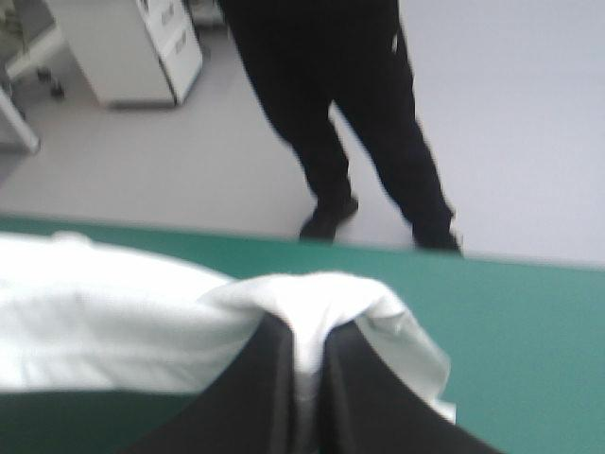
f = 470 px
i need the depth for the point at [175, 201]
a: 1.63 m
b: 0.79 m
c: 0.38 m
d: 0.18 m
a
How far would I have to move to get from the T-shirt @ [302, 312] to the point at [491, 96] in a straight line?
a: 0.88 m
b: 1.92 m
b
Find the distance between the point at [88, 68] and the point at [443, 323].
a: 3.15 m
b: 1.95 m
b
